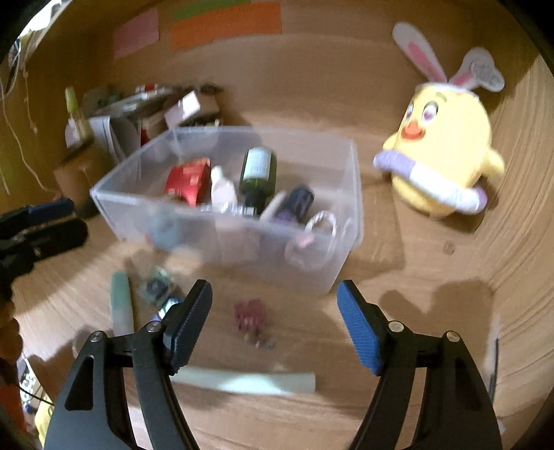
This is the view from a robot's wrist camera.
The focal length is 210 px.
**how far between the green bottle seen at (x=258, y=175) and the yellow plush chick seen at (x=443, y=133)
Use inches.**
8.3 inches

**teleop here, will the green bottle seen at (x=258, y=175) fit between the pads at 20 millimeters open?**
no

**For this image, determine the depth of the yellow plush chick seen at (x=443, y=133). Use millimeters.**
155 millimeters

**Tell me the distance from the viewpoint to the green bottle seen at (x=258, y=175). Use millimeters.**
222 millimeters

